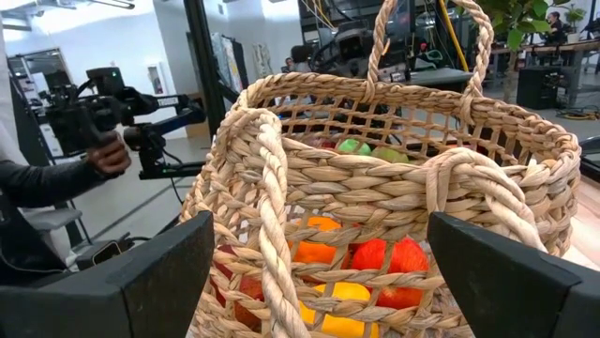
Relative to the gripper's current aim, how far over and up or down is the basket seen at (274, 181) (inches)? left: 0.8in and up: 0.3in
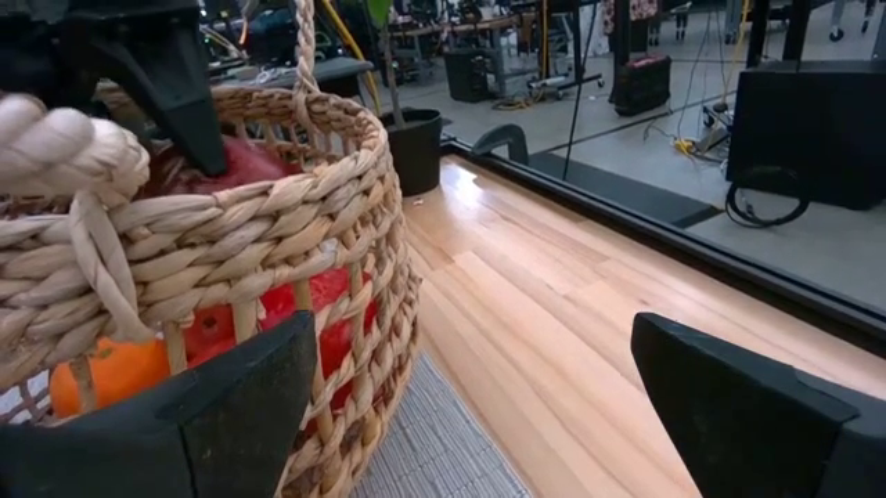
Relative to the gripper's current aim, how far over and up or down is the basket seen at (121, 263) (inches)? left: 3.5in and up: 0.6in
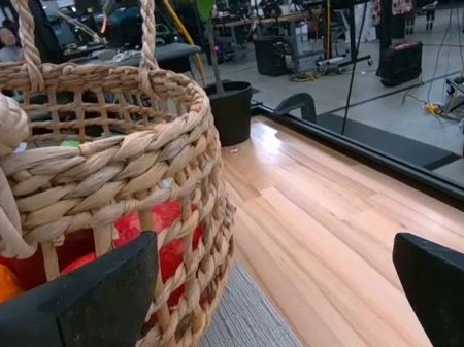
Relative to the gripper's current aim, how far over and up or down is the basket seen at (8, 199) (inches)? left: 3.5in and up: 0.5in
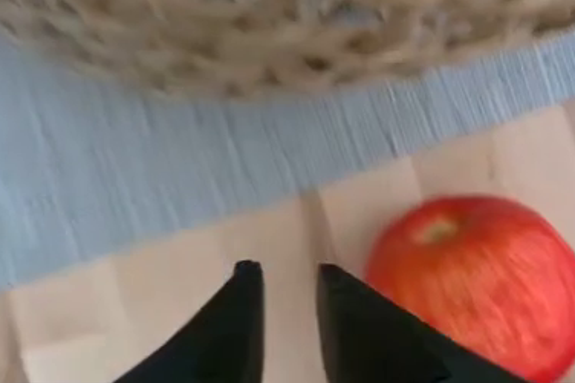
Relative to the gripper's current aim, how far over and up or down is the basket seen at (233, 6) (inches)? left: 0.5in and up: 2.2in
